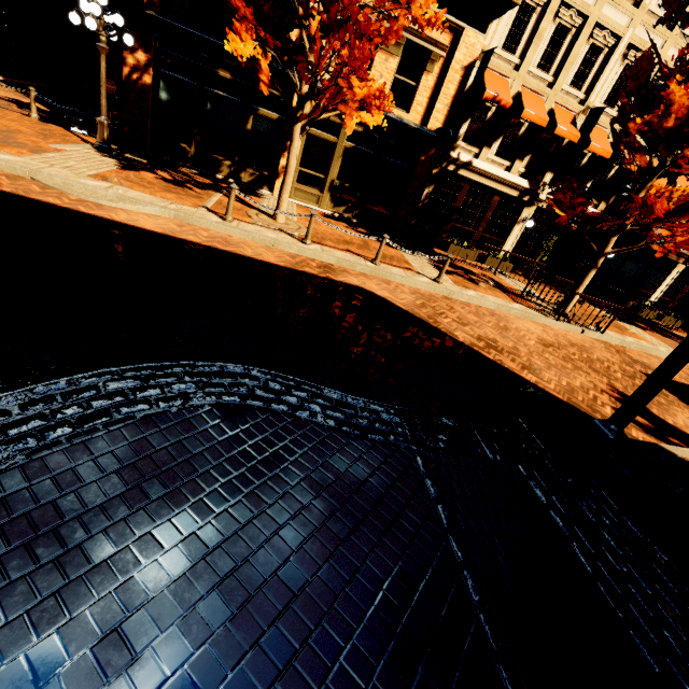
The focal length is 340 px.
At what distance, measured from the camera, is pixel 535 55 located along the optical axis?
12695mm

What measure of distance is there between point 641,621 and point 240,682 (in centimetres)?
315

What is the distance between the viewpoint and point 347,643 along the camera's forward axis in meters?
2.04

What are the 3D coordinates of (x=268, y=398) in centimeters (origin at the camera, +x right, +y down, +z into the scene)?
(-82, 59, 372)

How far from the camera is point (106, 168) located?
29.4ft

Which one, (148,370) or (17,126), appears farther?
(17,126)

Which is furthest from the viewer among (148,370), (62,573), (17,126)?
(17,126)

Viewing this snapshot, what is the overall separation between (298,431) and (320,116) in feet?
27.5

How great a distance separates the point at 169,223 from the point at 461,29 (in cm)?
1197

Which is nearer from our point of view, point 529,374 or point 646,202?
point 529,374

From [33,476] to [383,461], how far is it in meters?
2.73

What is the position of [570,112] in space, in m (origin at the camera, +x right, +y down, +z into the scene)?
(8.97, -9.23, 13.70)

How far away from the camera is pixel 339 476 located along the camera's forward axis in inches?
121

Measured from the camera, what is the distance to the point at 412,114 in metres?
12.8

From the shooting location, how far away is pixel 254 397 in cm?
368

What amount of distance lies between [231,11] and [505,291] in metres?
12.7

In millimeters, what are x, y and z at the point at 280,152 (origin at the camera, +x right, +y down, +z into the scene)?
(-2372, -7116, 12758)

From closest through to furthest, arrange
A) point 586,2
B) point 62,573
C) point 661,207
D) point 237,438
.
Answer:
point 62,573 < point 237,438 < point 661,207 < point 586,2

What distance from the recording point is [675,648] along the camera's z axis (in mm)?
2686

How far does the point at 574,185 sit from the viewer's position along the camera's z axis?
1109cm

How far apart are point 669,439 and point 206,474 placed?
8.02 metres

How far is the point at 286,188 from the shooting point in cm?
965

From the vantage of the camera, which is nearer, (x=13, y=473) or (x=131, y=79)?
(x=13, y=473)
